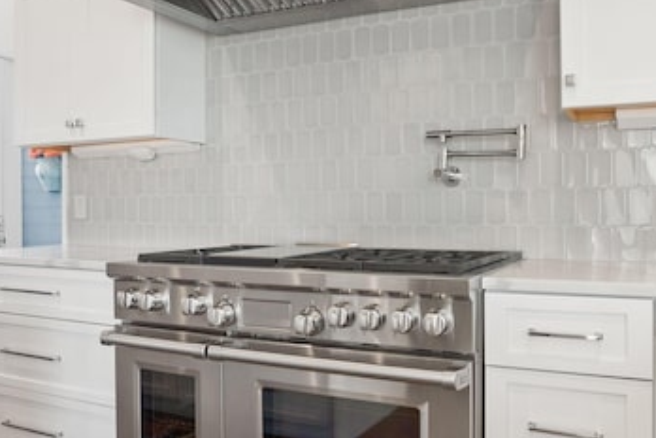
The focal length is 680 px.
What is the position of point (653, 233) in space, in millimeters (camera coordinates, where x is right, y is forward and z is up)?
(1075, 2224, -47)

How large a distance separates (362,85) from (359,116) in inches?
4.7

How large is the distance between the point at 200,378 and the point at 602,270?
126 cm

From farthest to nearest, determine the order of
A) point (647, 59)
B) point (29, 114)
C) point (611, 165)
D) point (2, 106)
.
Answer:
point (2, 106), point (29, 114), point (611, 165), point (647, 59)

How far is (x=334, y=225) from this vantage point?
9.24ft

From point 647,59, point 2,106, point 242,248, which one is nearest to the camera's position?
point 647,59

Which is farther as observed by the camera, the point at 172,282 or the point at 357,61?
the point at 357,61

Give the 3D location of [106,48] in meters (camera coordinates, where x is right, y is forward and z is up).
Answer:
(-0.94, 2.98, 0.73)

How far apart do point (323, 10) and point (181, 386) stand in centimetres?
151

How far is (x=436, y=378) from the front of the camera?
5.68 ft

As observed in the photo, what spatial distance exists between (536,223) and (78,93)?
2.04 m

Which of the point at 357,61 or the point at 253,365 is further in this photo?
the point at 357,61

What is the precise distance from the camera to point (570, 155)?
2.36m

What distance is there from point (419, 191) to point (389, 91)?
416 mm

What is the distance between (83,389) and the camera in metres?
2.53

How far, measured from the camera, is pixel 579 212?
234 cm

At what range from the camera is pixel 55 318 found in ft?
8.58

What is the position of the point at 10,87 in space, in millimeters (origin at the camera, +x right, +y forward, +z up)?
(-2839, 6265, 1168)

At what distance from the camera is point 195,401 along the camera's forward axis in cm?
218

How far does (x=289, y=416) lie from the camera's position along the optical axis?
6.59ft

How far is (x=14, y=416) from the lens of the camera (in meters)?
2.77

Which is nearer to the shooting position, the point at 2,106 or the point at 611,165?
the point at 611,165

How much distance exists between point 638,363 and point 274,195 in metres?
1.74
